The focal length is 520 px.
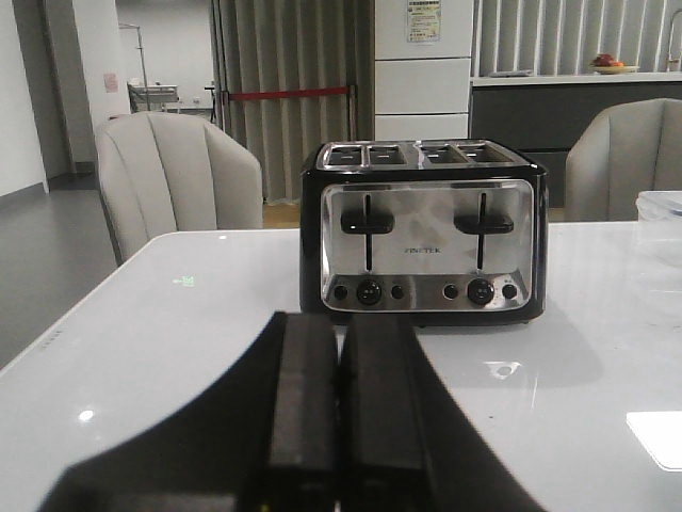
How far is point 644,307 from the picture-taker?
2.003ft

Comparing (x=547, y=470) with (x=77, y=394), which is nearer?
(x=547, y=470)

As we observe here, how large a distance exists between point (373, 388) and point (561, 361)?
18.61 inches

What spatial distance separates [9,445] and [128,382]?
0.104 meters

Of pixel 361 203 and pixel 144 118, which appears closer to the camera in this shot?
pixel 361 203

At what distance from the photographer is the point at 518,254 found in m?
0.539

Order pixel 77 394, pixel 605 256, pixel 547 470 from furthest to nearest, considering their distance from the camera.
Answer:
pixel 605 256
pixel 77 394
pixel 547 470

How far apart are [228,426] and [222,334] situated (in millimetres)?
517

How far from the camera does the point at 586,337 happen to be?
1.791ft

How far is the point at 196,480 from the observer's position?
62 millimetres

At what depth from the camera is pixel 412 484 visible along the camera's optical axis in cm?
6.9

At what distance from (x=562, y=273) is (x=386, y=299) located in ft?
0.990

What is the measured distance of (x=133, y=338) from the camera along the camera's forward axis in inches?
22.43

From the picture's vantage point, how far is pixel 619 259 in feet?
2.488

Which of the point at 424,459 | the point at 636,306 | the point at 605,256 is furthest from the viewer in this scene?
the point at 605,256

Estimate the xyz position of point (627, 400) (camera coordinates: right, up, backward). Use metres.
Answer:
(0.240, -0.141, -0.443)

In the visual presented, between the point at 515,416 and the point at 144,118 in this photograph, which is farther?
the point at 144,118

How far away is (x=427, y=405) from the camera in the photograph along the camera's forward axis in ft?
0.280

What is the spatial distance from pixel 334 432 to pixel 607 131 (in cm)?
180.9

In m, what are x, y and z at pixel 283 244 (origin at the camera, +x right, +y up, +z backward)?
(-0.096, -0.021, -0.861)

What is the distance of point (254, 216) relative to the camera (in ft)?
5.598

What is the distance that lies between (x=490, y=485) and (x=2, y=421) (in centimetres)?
49.1

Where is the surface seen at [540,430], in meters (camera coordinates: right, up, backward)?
(0.154, -0.153, -0.407)
